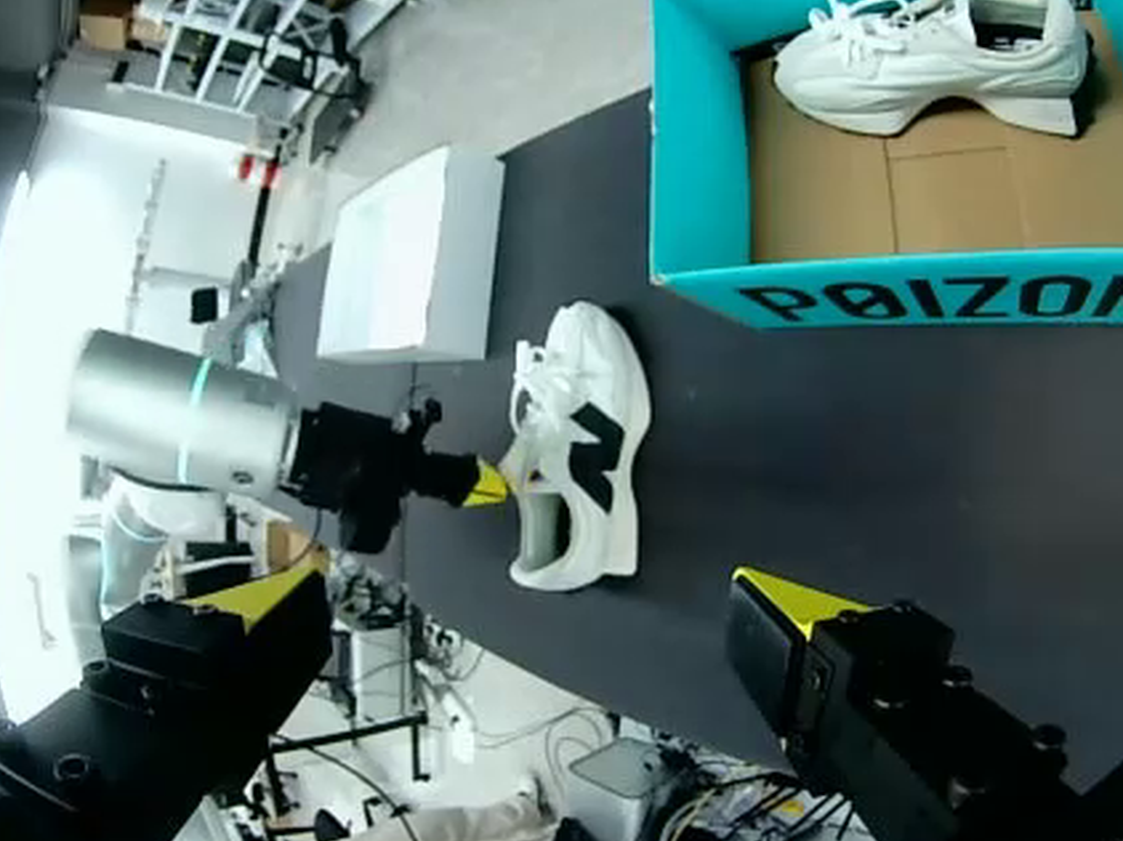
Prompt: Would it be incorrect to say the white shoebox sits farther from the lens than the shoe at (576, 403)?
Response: no

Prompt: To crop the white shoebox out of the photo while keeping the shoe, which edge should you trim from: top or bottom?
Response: top

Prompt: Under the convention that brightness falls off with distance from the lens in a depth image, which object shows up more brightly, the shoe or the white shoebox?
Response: the shoe

